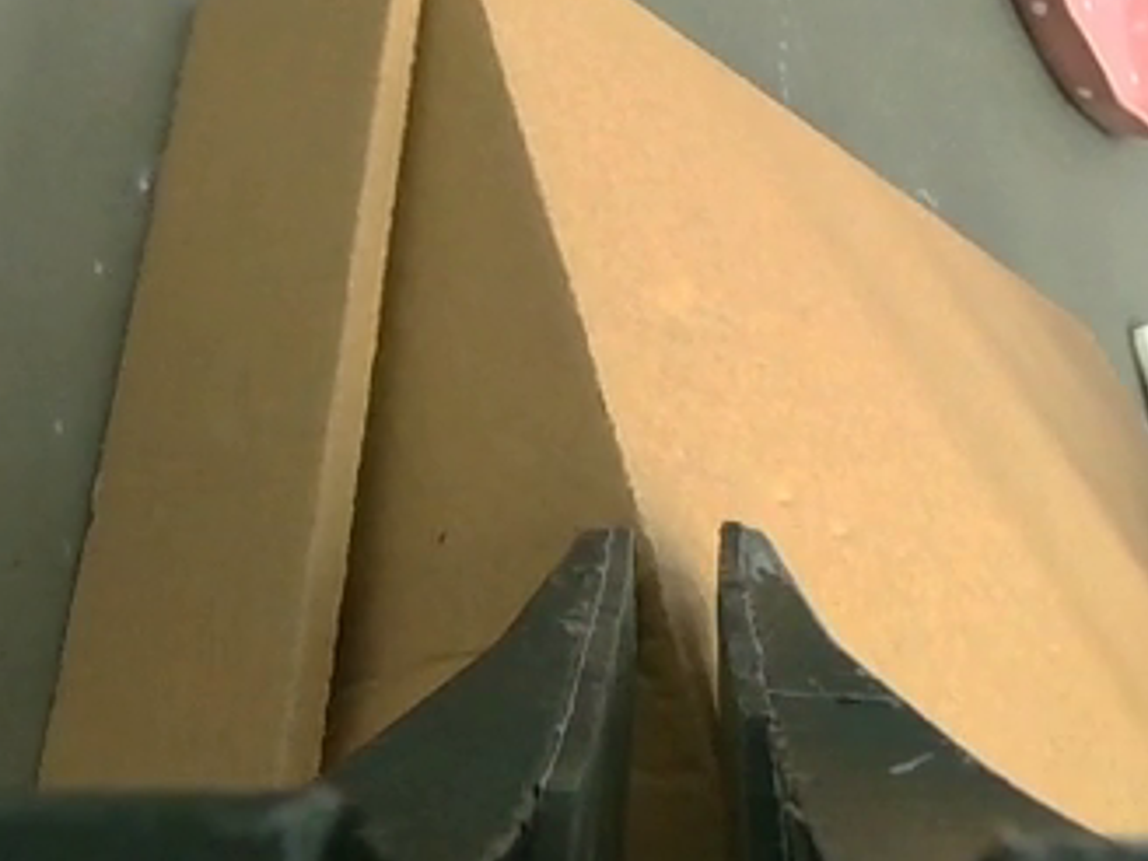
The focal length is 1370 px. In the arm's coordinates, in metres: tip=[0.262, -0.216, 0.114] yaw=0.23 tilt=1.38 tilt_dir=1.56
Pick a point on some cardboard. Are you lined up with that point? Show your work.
Cardboard: pixel (624, 295)
Spot straight below the gripper: (670, 563)
Offset right in the image ≈ 0.005 m (as if seen from straight overhead; perspective puts the point's pixel left of the landing spot)
Offset up in the image ≈ 0.037 m
Image right, in the arm's axes = (cos(yaw), sin(yaw)) = (cos(0.23), sin(0.23)) = (0.974, 0.228)
Image up, in the arm's axes = (-sin(yaw), cos(yaw)) = (-0.228, 0.974)
Move = offset right × image right + offset up × image up = 0.005 × (0.974, 0.228) + 0.037 × (-0.228, 0.974) = (-0.004, 0.037) m
Goal = tip + move = (0.262, -0.216) + (-0.004, 0.037) = (0.258, -0.179) m
Length of the move = √((-0.004)² + 0.037²) = 0.037 m
Lined up (within 0.02 m)? 0.037 ≥ 0.02, so no
